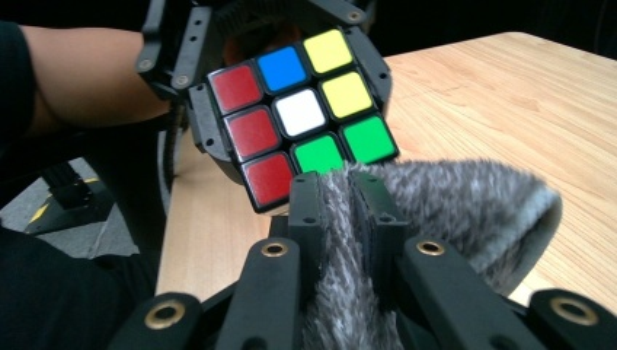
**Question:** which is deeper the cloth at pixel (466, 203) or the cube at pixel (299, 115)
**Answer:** The cube

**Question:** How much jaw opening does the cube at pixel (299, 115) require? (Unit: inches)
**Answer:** About 0.6 inches

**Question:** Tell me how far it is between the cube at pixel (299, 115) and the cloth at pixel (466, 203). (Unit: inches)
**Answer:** About 2.7 inches

